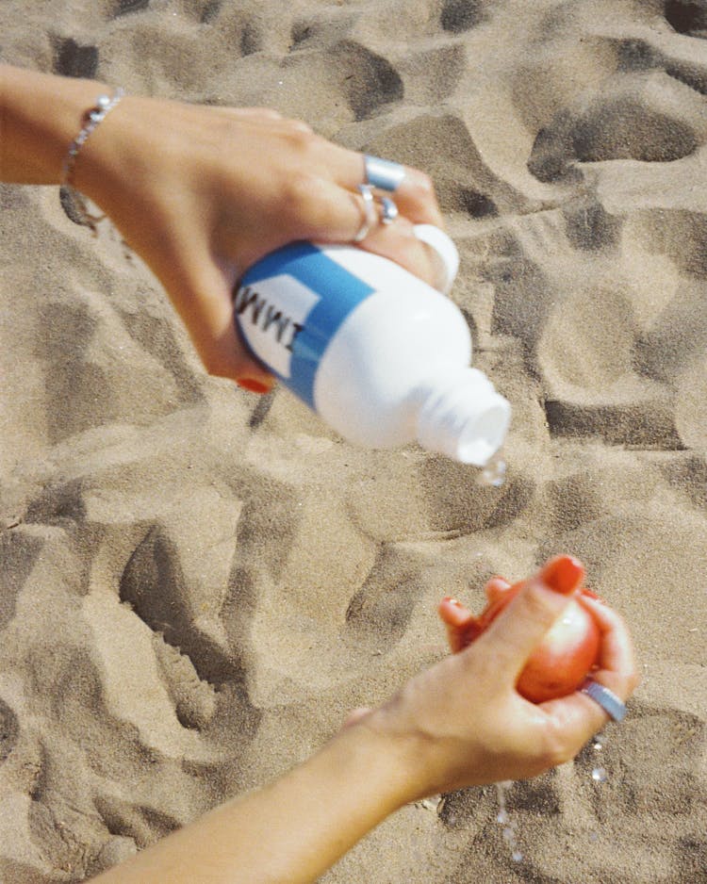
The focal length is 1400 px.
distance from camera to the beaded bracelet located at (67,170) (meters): 0.61
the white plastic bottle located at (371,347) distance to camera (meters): 0.56
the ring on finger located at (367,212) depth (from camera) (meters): 0.60
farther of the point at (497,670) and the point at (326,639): point at (326,639)
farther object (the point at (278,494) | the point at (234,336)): point at (278,494)
